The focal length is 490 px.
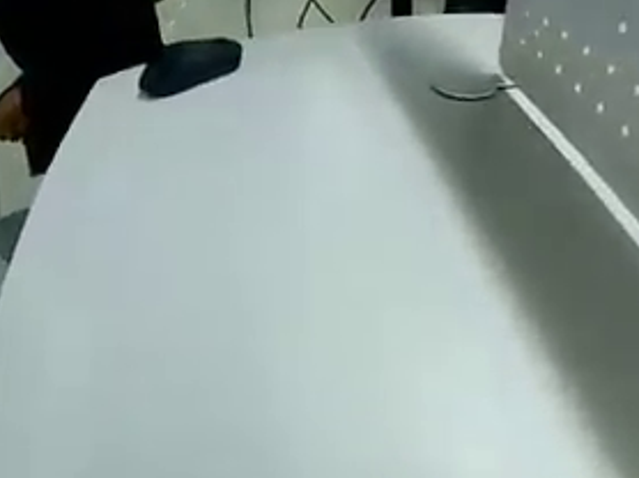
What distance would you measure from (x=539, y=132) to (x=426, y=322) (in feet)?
0.597

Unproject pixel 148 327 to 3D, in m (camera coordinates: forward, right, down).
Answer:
(0.225, -0.086, 0.039)

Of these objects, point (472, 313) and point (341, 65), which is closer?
point (472, 313)

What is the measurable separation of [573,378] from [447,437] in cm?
5.9

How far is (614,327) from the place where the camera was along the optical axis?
183 mm

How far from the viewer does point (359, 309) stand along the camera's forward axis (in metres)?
0.214

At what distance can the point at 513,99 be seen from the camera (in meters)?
0.339

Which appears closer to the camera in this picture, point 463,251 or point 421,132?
point 463,251

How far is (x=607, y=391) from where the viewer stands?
162mm

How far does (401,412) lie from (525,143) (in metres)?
0.204

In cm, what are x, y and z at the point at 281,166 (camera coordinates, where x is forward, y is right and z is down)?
(30.3, -2.5, -4.5)

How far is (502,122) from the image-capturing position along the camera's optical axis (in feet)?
1.034

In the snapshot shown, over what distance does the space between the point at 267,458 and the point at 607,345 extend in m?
0.150

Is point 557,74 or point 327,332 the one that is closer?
point 327,332

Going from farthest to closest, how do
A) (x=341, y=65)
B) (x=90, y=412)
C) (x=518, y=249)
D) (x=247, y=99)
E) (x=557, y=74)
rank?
(x=341, y=65)
(x=247, y=99)
(x=557, y=74)
(x=518, y=249)
(x=90, y=412)

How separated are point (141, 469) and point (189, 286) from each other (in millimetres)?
94

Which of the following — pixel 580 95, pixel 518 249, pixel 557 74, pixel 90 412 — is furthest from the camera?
pixel 557 74

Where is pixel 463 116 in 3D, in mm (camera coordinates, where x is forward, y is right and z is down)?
(326, 97, -88)

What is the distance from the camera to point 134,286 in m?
0.246

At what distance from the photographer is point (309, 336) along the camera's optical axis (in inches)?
8.17

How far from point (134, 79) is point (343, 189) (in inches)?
12.39

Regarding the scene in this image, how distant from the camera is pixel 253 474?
6.51 inches

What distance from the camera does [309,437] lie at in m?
0.173
